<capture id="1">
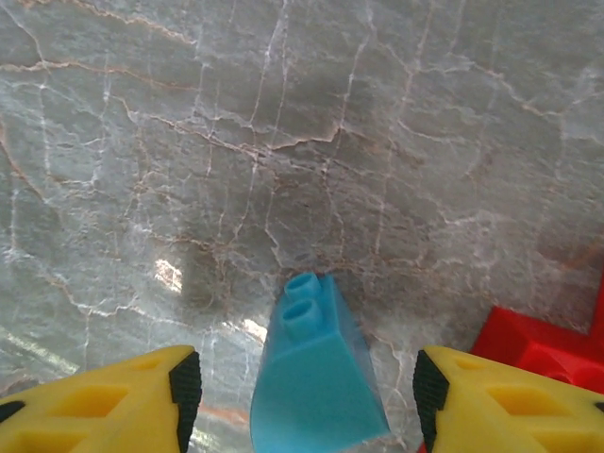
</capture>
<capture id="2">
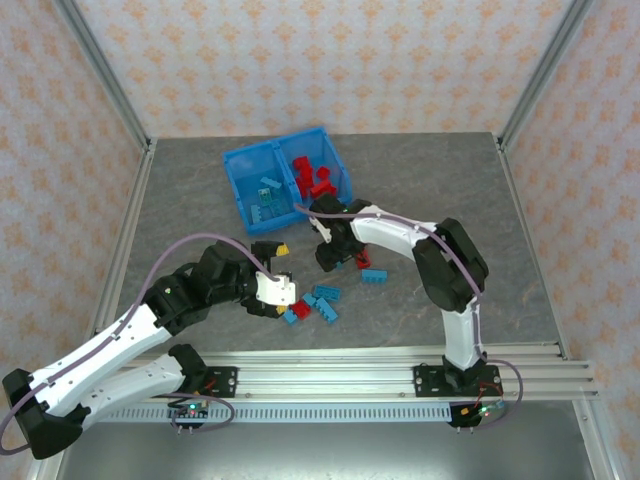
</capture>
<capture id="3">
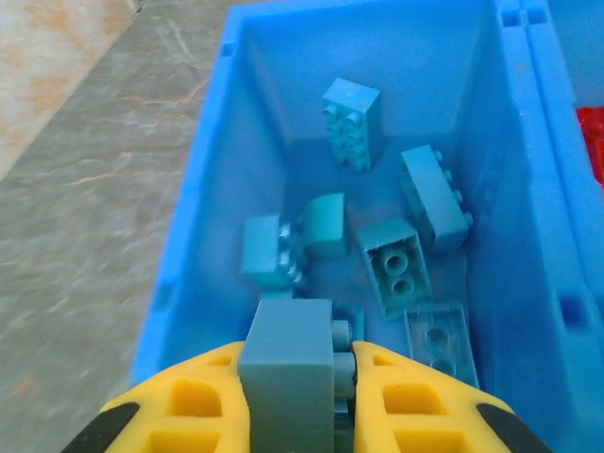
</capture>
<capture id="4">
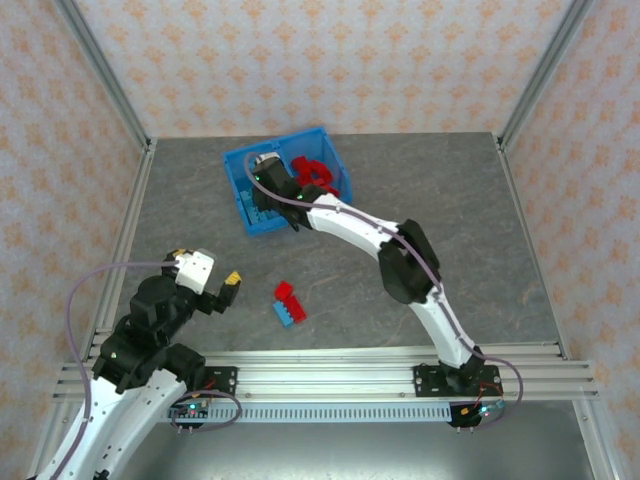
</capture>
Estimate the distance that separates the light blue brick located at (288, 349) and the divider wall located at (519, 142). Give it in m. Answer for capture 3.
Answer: 0.128 m
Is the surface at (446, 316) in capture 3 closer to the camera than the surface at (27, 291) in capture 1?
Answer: no
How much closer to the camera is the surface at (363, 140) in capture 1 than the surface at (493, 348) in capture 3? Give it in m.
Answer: 0.078 m
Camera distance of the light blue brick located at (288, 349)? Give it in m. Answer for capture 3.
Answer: 0.074 m
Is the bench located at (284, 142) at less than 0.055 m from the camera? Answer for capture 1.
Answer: no
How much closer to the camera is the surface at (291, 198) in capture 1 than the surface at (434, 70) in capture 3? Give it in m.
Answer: 0.121 m
